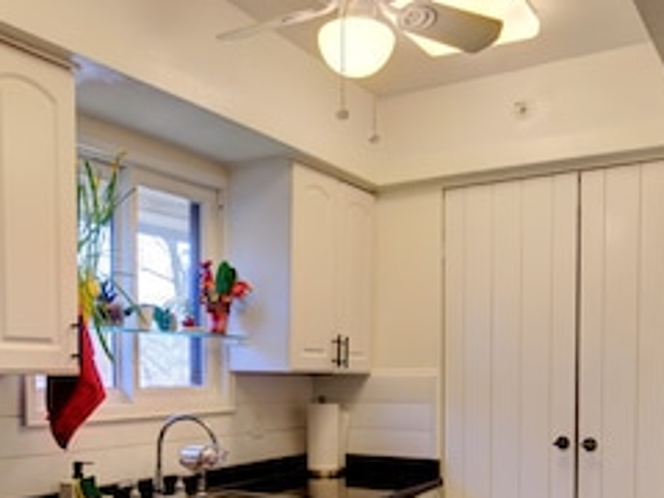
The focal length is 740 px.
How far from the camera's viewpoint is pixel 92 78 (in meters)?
2.20

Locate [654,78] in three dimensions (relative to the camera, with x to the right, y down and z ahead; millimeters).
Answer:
(1169, -590, 2815)

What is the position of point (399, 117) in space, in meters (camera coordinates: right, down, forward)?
(0.30, -0.55, 3.39)

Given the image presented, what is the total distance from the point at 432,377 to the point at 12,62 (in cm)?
205

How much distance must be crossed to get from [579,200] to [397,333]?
0.95 metres

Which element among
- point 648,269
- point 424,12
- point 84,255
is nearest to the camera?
point 424,12

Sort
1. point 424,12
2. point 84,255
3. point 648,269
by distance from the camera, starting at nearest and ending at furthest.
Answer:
1. point 424,12
2. point 84,255
3. point 648,269

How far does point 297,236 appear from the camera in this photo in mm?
2912

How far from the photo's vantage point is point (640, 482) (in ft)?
8.97

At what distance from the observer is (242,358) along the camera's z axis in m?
2.92

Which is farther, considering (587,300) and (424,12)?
(587,300)

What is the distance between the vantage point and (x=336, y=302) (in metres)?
3.12

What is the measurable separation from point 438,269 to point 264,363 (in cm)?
91

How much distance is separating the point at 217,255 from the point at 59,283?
1080 millimetres

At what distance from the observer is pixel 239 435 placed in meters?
2.97

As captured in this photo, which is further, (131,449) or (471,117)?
(471,117)

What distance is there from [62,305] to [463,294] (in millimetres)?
1777

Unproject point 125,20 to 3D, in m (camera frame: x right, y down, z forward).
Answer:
(-0.58, -0.62, 2.19)

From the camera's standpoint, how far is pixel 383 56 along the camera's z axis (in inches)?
79.2

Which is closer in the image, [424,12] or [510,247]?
[424,12]

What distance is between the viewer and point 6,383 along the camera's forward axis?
2.09m

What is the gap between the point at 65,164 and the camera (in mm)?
2007

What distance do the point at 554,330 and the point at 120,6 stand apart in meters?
1.96
